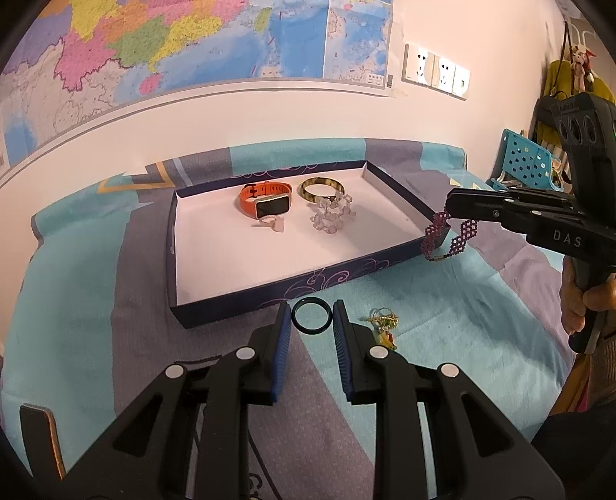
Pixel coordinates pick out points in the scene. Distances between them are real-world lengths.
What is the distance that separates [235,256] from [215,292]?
47 mm

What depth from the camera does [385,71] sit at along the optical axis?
34.4 centimetres

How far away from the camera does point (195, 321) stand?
0.164m

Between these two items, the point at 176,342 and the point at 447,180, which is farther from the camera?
the point at 447,180

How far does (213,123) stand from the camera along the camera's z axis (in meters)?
0.311

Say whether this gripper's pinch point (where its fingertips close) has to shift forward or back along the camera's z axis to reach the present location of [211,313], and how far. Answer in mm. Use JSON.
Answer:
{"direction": "forward", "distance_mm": 36}

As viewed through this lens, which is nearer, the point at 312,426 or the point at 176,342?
the point at 312,426

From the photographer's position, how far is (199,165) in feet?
1.067

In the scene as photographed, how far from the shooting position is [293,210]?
292 mm

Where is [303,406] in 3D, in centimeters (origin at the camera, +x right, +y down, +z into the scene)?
(-0.4, 10.7, 13.3)

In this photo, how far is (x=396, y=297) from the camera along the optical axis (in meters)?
0.206

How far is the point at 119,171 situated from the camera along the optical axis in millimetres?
280

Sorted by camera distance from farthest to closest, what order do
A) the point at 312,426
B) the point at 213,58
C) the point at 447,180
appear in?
1. the point at 447,180
2. the point at 213,58
3. the point at 312,426

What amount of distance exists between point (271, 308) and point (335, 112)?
35.6 cm

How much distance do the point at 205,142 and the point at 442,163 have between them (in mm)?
555

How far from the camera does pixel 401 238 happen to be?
0.881ft

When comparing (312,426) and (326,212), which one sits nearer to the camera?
(312,426)

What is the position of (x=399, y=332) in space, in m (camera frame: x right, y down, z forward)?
(0.075, 0.071, 0.180)

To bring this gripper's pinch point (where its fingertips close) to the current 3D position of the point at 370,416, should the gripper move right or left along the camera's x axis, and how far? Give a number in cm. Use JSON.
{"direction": "right", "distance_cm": 4.2}

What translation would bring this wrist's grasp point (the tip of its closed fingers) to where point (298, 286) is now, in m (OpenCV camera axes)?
(-0.009, -0.004, 0.057)

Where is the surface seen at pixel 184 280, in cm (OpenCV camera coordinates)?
(-11.8, 3.0, 19.9)

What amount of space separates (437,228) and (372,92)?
13.52 inches

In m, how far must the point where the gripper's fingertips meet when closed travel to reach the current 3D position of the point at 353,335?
0.044

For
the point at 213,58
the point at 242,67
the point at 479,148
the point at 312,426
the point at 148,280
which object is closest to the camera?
the point at 312,426

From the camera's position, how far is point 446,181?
412mm

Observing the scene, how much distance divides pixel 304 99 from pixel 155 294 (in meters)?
0.358

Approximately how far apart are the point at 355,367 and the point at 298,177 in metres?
0.297
